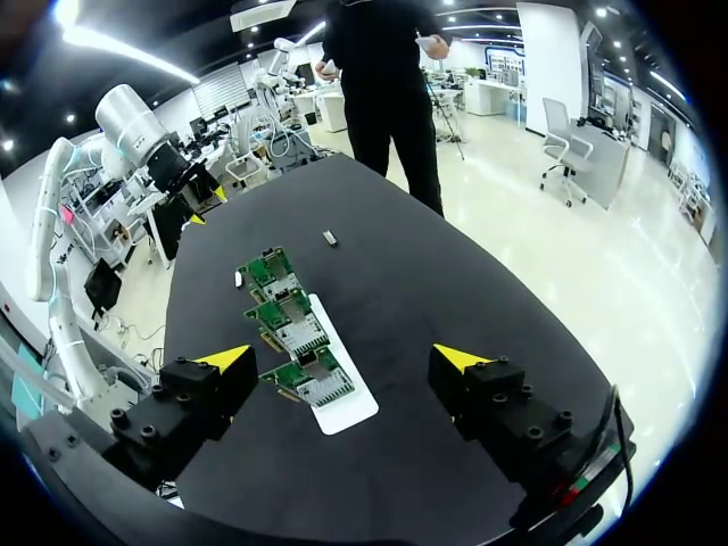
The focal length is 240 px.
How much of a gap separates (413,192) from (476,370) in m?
1.238

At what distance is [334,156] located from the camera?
830 mm

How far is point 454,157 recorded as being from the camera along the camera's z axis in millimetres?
2277

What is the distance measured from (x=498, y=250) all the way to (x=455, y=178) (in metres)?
0.975

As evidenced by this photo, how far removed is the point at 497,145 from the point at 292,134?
2.529 meters

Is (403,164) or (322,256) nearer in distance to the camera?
(322,256)

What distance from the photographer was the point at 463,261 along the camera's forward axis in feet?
1.290

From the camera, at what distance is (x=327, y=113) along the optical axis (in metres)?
3.416

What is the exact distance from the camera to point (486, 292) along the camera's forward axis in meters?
0.339

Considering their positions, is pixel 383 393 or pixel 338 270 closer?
pixel 383 393

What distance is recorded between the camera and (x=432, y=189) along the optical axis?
1164 mm

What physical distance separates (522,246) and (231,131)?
2.826m

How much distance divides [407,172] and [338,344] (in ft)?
3.393

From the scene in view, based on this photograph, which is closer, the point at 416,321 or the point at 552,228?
the point at 416,321

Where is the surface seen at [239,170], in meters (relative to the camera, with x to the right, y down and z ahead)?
(-1.065, -0.915, 1.993)

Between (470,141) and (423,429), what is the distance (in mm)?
3275

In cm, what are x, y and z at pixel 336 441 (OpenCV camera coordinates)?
(-1.9, 22.3, 24.4)

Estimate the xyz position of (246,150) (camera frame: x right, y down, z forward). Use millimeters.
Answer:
(-1096, -1206, 2143)

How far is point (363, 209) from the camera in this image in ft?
1.838

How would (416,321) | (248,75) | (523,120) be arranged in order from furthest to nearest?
1. (248,75)
2. (523,120)
3. (416,321)

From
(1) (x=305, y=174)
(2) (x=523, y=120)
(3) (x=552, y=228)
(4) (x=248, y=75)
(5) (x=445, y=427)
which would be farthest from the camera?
(4) (x=248, y=75)

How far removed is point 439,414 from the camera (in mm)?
240

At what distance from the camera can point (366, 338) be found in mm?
341
